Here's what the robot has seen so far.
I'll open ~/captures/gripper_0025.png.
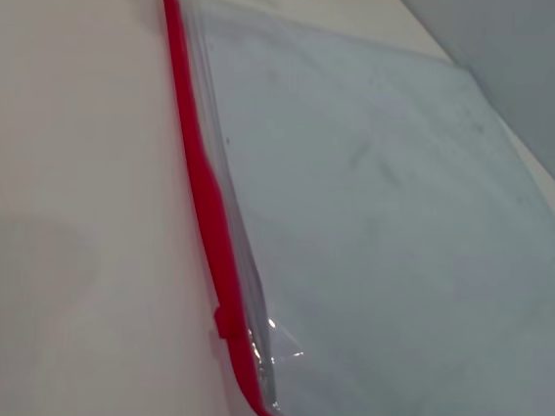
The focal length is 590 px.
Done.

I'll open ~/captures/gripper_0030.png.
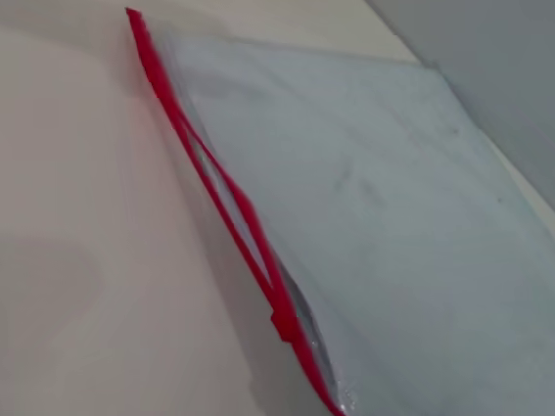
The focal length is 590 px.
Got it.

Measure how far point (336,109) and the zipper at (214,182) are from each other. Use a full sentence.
Measured in 3D, the distance from point (336,109) to the zipper at (214,182) is 109 mm.
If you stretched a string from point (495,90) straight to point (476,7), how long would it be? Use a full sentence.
The real-world distance between point (495,90) and point (476,7) is approximately 54 mm.
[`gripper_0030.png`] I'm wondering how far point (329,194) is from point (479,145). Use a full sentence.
Point (479,145) and point (329,194) are 139 mm apart.
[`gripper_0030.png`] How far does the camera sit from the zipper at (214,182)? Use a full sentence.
As far as I can tell, the zipper at (214,182) is 273 mm from the camera.
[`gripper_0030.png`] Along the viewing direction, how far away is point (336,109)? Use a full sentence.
The distance between the camera and point (336,109) comes out to 348 mm.
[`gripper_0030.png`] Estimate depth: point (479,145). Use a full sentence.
From the lens, point (479,145) is about 385 mm away.
